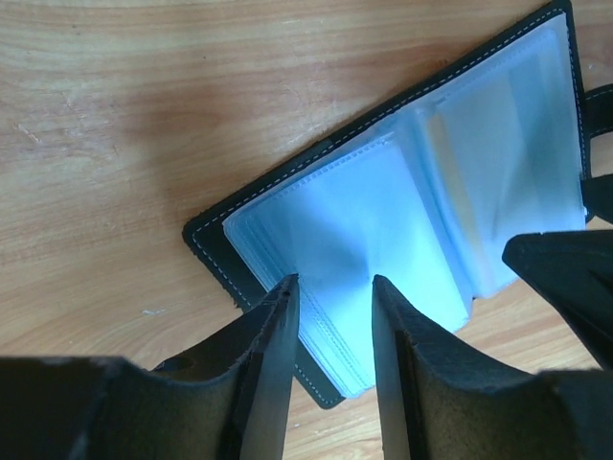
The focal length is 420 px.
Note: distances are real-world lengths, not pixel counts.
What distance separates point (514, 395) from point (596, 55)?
177 mm

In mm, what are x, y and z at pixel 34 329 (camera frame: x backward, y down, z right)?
(-139, 32, -87)

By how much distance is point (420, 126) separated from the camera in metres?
0.140

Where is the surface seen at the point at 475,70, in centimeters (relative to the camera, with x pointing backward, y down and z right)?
(-13.9, -5.5, 5.9)

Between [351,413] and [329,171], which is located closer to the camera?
[329,171]

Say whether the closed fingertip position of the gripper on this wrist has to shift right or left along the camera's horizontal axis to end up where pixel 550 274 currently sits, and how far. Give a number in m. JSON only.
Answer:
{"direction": "right", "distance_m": 0.075}

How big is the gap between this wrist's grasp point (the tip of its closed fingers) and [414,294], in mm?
39

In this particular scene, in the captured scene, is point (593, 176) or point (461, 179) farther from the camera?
point (593, 176)

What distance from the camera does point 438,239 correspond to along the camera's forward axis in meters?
0.160

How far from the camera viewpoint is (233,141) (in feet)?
0.433

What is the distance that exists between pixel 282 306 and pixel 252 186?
0.153 feet

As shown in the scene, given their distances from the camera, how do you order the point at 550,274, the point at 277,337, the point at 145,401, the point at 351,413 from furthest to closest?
the point at 351,413, the point at 550,274, the point at 277,337, the point at 145,401

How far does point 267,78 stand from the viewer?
12.7 centimetres

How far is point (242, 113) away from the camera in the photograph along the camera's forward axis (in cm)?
13.0

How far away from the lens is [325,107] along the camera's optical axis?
0.136 m

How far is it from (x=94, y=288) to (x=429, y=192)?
0.119 metres

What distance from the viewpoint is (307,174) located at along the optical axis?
0.139 meters

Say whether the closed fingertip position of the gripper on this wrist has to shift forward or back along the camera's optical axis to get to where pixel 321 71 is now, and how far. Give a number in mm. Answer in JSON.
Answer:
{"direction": "back", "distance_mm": 18}

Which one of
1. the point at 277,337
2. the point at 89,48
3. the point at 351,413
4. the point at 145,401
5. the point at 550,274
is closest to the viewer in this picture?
the point at 145,401

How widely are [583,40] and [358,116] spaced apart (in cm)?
9.7

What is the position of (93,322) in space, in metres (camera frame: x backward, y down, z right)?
(-0.143, 0.031, -0.071)

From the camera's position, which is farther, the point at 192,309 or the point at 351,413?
the point at 351,413

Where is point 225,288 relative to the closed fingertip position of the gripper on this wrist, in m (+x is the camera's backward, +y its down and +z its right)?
(0.001, 0.002, -0.038)

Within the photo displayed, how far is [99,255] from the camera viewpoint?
0.135 m

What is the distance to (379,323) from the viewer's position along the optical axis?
0.111 meters

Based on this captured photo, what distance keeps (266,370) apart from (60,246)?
0.088 meters

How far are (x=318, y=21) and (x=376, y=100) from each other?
0.103ft
